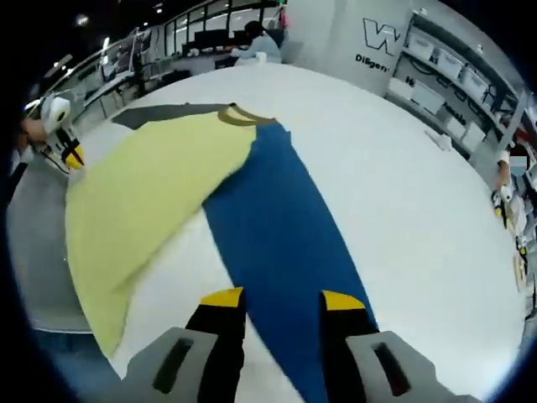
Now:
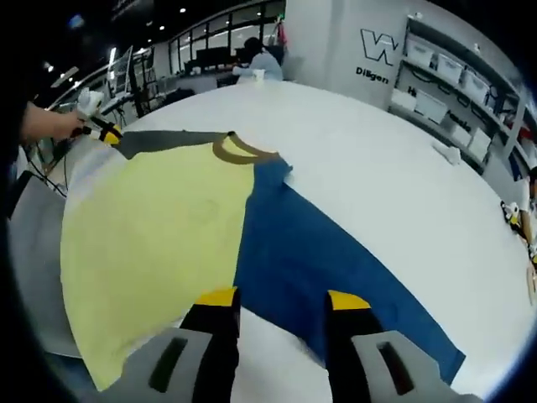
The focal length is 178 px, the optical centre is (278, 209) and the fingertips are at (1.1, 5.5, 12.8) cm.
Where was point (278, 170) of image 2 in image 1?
[277, 132]
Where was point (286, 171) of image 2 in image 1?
[284, 134]
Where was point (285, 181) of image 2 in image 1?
[285, 144]
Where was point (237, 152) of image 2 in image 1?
[239, 117]
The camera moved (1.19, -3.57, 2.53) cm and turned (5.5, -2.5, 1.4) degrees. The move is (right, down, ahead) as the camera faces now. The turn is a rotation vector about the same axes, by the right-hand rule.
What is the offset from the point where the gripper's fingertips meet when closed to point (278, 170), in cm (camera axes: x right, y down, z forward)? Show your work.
Same point in image 1: (277, 132)
Lens distortion: too large to triangulate
Depth ≈ 24.8 cm
Right of the camera ≈ 0.1 cm
Down from the camera ≈ -5.7 cm
Offset = (right, down, depth) - fingertips = (0.1, -5.7, 24.8) - (1.1, 5.5, 12.8) = (-1.0, -11.2, 12.0) cm
Would the fingertips close on that exact spot? no
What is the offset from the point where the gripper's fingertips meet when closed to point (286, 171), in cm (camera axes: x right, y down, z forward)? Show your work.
Same point in image 1: (284, 134)
Lens distortion: too large to triangulate
Depth ≈ 24.6 cm
Right of the camera ≈ 1.2 cm
Down from the camera ≈ -5.4 cm
Offset = (right, down, depth) - fingertips = (1.2, -5.4, 24.6) - (1.1, 5.5, 12.8) = (0.1, -10.9, 11.8) cm
Would the fingertips close on that exact spot? no
